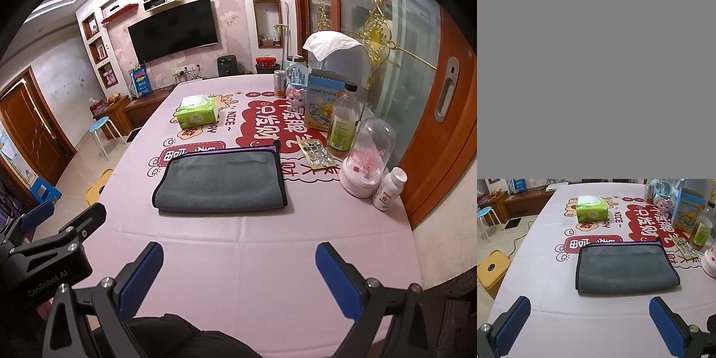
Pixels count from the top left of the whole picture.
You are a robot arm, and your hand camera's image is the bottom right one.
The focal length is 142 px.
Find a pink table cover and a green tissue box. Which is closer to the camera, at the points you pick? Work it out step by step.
Pink table cover: pixel (589, 332), depth: about 30.4 cm
Green tissue box: pixel (592, 208), depth: about 56.2 cm
Compare the depths: 30.4 < 56.2
Closer: pink table cover
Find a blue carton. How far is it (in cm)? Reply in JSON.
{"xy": [689, 211], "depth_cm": 45.1}
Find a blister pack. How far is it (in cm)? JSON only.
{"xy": [684, 246], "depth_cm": 45.3}
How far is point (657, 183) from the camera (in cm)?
60.7
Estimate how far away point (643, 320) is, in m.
0.310
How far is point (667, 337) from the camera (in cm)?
7.3
